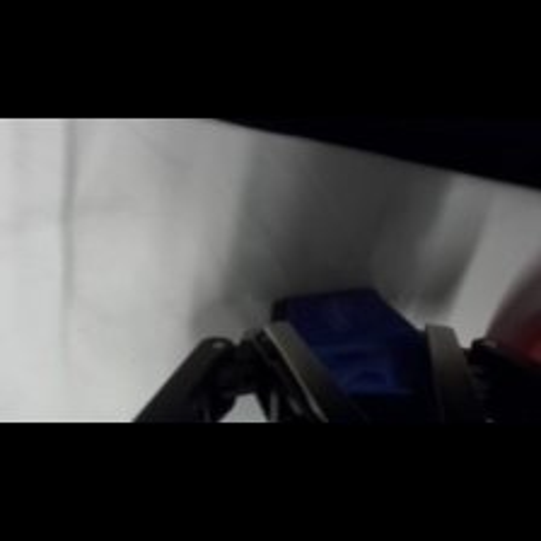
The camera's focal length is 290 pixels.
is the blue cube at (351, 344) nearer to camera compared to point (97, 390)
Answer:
yes
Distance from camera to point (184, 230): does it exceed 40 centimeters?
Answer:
no
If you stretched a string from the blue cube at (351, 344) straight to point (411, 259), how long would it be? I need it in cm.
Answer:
approx 7.1 centimeters
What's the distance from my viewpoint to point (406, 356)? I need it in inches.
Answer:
About 4.5 inches from the camera.
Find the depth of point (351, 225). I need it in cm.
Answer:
15.3 centimeters from the camera.
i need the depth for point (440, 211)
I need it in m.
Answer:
About 0.152 meters from the camera.
